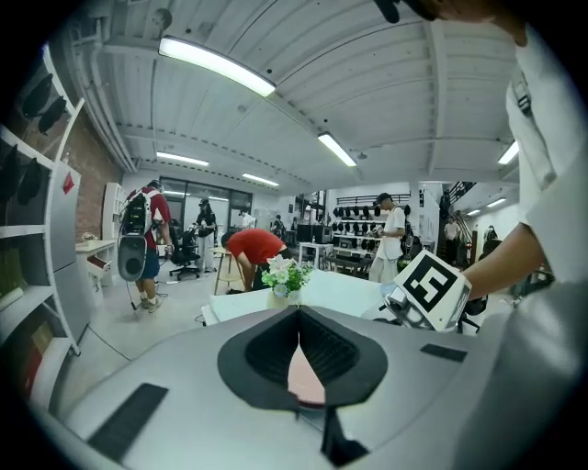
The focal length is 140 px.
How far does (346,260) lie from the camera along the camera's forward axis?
83.61 inches

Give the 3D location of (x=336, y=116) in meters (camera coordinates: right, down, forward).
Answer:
(0.618, -1.876, 1.719)

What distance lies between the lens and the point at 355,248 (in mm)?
3618

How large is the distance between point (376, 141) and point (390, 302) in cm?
310.1

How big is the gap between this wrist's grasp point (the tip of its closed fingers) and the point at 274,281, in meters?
0.257

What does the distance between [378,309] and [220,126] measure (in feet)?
10.414

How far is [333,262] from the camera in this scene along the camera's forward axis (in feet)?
7.211

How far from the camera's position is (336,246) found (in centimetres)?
400.0

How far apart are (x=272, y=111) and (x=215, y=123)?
109.3 centimetres

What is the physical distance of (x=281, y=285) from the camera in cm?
35.3

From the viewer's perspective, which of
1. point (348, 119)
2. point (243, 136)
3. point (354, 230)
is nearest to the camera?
point (348, 119)

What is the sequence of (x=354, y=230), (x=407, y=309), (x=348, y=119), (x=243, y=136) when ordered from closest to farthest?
(x=407, y=309) → (x=348, y=119) → (x=243, y=136) → (x=354, y=230)

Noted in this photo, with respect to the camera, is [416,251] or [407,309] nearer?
[407,309]

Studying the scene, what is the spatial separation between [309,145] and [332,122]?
82.2 centimetres

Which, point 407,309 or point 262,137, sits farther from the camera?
point 262,137

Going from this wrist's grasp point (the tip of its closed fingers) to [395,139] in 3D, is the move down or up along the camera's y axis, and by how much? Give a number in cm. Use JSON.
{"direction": "up", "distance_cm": 184.6}

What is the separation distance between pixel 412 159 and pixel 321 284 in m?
3.588

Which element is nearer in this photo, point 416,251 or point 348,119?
point 348,119

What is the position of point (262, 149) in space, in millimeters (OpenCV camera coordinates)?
(-798, -2023, 2858)

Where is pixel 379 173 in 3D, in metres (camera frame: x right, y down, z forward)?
(2.363, -1.815, 3.425)

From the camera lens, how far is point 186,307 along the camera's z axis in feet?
4.846

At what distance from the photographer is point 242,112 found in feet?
5.567

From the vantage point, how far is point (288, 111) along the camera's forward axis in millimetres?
1538

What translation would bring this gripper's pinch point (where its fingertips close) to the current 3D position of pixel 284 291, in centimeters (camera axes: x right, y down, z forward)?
(-4.1, 9.3, 24.4)

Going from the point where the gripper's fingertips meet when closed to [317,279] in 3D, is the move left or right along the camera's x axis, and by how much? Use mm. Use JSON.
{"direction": "right", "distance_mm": 113}

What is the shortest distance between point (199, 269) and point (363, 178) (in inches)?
198.71

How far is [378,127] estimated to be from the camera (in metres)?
1.761
